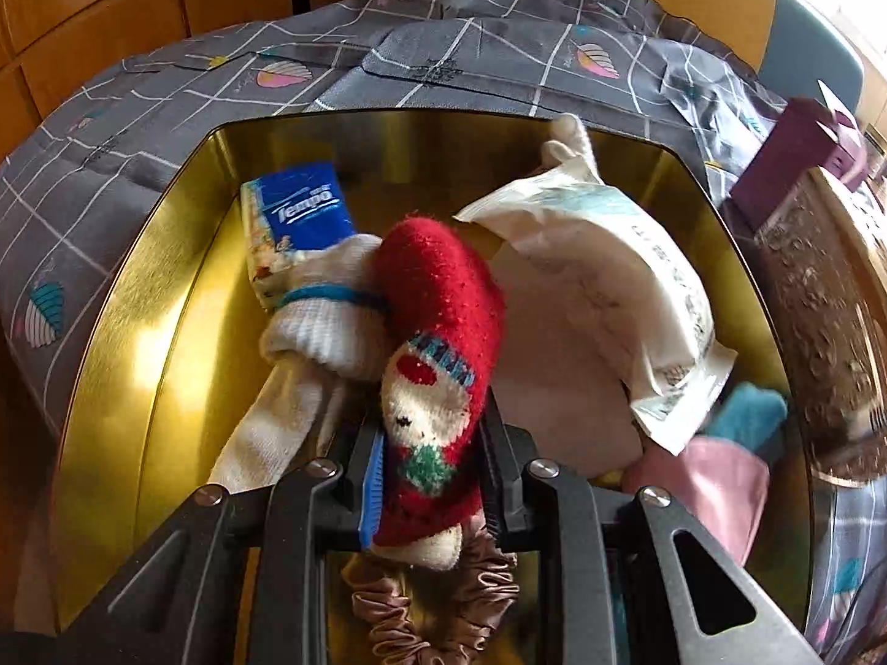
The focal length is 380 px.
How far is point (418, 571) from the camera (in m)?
0.110
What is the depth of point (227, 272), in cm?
18.2
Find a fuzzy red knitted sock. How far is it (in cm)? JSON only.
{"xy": [445, 297], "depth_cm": 10.4}
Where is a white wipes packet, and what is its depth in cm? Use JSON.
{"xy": [632, 292], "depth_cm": 11.5}
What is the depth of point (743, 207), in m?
0.238
